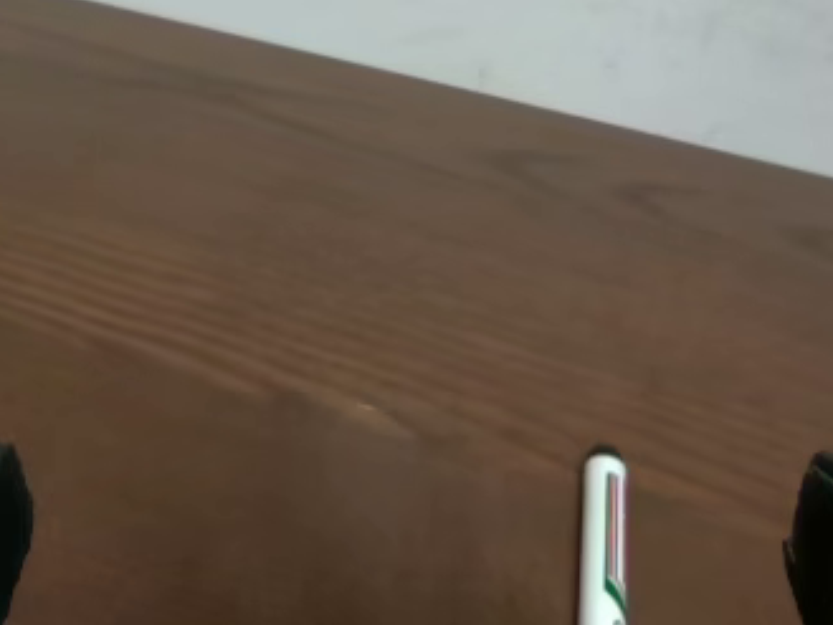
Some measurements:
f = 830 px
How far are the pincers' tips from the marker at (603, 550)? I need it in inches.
8.4
